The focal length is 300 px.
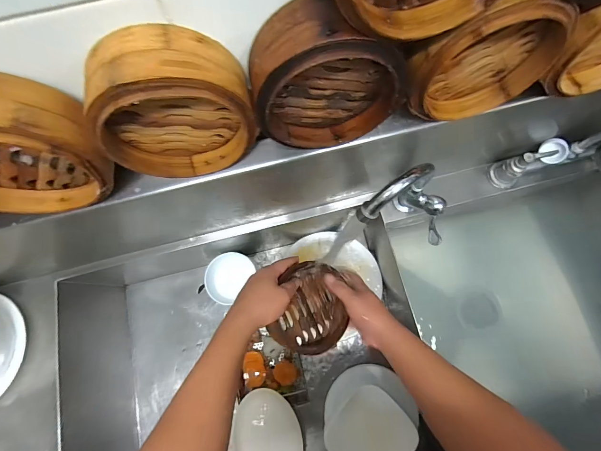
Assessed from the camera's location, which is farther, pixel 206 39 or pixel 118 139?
pixel 118 139

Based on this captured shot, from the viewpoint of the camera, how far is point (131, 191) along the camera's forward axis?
360 mm

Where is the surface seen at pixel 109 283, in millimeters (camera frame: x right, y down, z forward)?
(-429, 131, 708)

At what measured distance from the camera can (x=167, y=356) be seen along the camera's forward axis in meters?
0.706

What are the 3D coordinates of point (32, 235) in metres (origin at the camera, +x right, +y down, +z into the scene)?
(-0.481, 0.018, 0.568)

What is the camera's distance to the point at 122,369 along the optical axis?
2.200 ft

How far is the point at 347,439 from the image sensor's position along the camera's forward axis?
0.562m

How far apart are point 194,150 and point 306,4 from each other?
0.195m

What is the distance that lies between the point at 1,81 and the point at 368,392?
662 mm

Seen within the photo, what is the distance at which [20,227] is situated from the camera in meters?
0.545

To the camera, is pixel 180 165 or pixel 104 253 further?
pixel 104 253

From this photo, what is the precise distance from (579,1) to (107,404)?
0.880 metres

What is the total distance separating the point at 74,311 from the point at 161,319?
0.610ft

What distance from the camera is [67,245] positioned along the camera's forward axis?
61.5 cm

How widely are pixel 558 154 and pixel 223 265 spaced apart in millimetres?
668

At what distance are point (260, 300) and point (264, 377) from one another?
0.400m

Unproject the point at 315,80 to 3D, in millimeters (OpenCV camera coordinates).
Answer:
(15, -139, 286)

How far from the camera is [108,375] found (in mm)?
632

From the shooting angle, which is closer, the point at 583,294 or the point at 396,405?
the point at 396,405

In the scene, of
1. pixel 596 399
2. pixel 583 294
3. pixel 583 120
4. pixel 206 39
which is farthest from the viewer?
pixel 583 294

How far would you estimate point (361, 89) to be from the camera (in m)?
0.307

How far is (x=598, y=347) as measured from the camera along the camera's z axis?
24.99 inches

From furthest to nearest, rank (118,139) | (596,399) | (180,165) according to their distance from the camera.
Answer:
(596,399), (180,165), (118,139)
